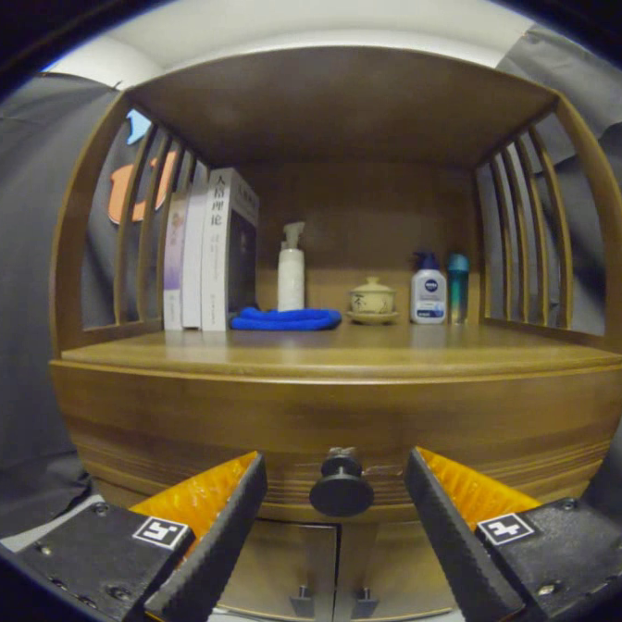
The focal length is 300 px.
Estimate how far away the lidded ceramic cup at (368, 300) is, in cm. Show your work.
Actual size ≈ 7.0 cm
Opposite edges: (350, 300), (395, 300)
Size in the image = 395 − 350 = 45 px
Distance from the camera = focal length × actual size ÷ size in the image = 300 × 7.0 ÷ 45 = 46.7 cm
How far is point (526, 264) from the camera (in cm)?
35.3
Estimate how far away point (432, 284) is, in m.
0.48
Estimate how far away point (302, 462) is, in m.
0.18
